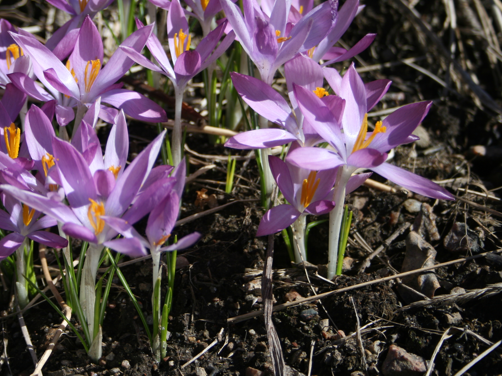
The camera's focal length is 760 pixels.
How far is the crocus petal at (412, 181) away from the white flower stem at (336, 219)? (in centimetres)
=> about 3.4 centimeters
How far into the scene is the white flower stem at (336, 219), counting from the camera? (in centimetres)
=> about 26.2 centimeters
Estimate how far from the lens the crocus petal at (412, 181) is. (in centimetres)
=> about 23.8 centimeters
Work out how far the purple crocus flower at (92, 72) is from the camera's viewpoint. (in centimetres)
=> about 26.7 centimeters
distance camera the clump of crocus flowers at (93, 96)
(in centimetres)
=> about 27.0 centimeters
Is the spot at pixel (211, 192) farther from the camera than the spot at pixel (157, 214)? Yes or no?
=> yes
